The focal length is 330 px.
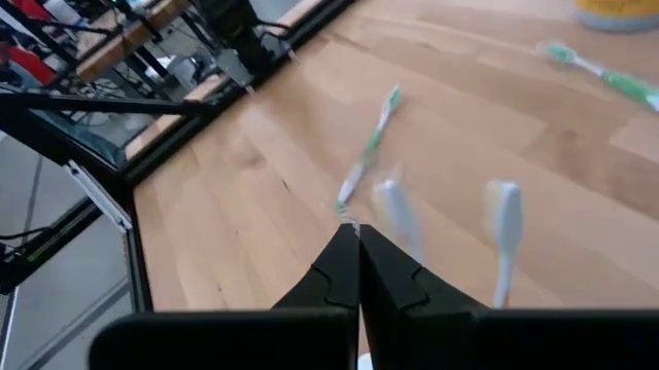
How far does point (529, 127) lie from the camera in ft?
1.102

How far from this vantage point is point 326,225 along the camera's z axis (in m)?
0.379

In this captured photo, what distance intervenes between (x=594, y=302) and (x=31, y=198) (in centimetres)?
401.9

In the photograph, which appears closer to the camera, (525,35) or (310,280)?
(310,280)

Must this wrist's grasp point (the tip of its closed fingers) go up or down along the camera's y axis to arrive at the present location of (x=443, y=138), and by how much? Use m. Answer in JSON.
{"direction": "up", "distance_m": 0.069}

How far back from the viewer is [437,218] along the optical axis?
324 millimetres

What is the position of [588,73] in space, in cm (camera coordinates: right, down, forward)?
(26.9, -11.3, 34.1)

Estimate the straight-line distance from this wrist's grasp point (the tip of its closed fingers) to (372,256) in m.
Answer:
0.028

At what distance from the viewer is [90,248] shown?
7.305ft

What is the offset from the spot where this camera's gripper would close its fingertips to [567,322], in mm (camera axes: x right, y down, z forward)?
(14, -4, -75)

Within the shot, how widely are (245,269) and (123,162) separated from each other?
436 millimetres

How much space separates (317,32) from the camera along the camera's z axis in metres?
0.671

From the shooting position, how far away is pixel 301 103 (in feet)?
1.795

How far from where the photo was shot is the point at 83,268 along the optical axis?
2.116 meters

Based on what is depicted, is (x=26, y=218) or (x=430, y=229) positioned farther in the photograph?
(x=26, y=218)

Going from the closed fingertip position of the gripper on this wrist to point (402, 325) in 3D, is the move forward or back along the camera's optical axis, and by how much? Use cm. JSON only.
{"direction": "back", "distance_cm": 4.8}

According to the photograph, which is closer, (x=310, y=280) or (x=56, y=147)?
(x=310, y=280)

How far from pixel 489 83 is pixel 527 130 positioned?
8.7cm

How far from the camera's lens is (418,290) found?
64 mm

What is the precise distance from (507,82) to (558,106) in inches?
2.61

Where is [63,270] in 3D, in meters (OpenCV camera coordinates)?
(-1.772, 0.591, 2.216)

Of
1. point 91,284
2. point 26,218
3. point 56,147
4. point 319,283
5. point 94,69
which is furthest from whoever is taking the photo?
point 26,218

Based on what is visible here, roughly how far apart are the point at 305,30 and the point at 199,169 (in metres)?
0.342

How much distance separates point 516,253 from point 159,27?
1787mm

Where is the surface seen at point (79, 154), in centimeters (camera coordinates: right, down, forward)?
(-42.3, -4.8, 56.4)

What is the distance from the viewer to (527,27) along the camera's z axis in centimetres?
41.9

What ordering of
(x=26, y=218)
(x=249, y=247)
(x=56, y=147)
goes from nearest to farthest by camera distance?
(x=249, y=247)
(x=56, y=147)
(x=26, y=218)
